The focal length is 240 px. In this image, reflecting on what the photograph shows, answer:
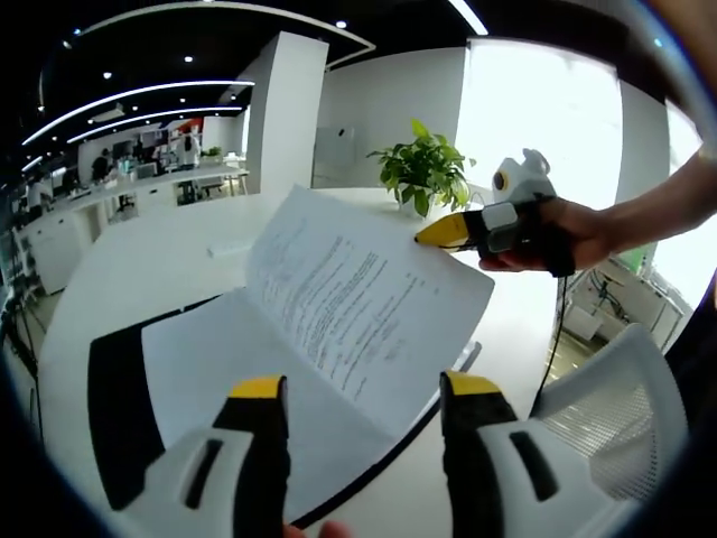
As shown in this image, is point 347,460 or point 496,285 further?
point 496,285

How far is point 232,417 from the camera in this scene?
6.3 cm

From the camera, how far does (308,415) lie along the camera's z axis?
0.178 meters

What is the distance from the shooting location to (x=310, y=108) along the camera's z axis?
8.010ft

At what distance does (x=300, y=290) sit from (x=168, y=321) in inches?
8.23

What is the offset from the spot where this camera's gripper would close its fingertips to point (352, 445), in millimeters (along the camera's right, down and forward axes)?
(-13, 90, 42)

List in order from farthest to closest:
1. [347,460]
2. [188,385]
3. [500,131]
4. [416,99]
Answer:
1. [416,99]
2. [500,131]
3. [188,385]
4. [347,460]

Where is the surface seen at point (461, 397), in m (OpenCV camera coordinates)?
(0.040, 0.053, 0.080)

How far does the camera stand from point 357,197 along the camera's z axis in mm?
1101

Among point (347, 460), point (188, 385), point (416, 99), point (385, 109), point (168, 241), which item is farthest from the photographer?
point (385, 109)

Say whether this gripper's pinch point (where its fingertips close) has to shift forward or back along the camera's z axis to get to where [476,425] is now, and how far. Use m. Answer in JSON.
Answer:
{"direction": "back", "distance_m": 0.054}

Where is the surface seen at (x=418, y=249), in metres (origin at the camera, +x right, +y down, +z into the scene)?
(0.051, -0.018, 0.214)

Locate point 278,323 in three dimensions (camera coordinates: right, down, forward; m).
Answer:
(-0.105, 0.068, 0.273)

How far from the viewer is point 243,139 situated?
17.679 ft

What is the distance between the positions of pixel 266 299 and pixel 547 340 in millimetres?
455

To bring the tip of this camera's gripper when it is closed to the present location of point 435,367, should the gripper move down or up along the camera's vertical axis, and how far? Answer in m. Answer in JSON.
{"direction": "down", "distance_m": 0.022}

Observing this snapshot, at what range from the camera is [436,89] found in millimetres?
2065

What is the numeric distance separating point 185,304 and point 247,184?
3.014 meters

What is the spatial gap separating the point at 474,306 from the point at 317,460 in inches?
7.15

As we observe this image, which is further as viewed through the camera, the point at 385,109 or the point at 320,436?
the point at 385,109

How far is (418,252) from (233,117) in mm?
7656

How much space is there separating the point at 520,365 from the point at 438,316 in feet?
0.641

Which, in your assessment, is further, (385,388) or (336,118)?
(336,118)

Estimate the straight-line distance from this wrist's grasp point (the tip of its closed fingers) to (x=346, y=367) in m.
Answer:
0.101

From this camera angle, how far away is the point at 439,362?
17.5 centimetres

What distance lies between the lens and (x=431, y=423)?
18.7 centimetres

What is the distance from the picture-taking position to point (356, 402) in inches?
7.69
